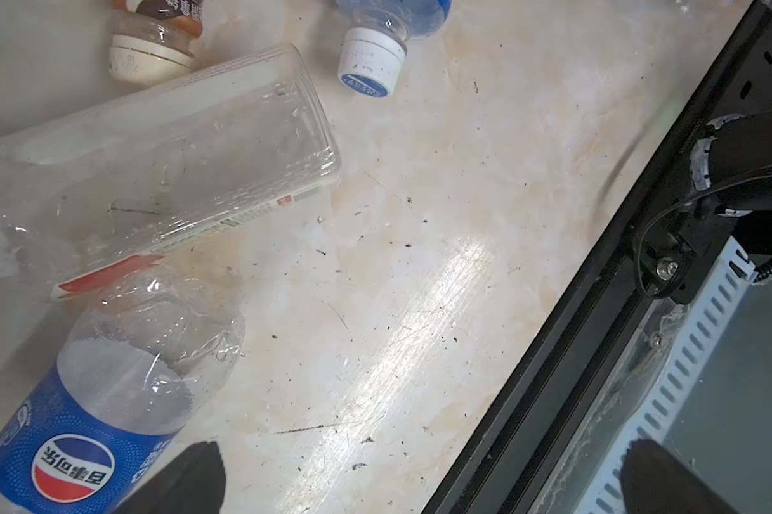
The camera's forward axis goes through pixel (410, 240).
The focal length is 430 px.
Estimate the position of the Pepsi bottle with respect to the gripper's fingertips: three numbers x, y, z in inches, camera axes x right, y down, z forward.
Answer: (-5.0, 1.0, 2.6)
